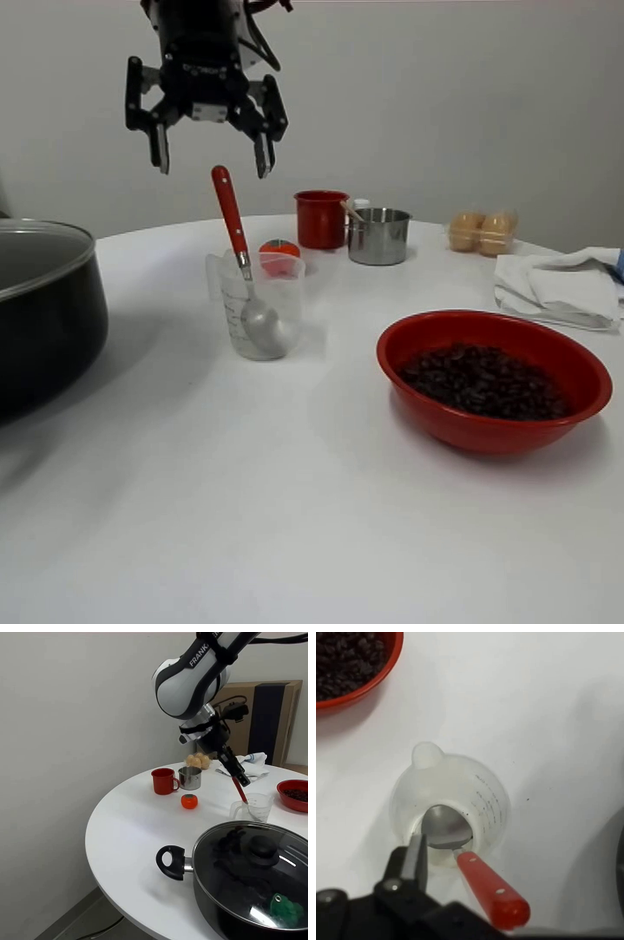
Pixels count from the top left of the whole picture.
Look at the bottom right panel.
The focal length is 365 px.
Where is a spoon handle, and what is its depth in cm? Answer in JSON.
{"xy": [487, 886], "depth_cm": 17.7}
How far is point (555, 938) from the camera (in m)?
0.10
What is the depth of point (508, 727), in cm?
37.0
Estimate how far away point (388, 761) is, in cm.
34.8
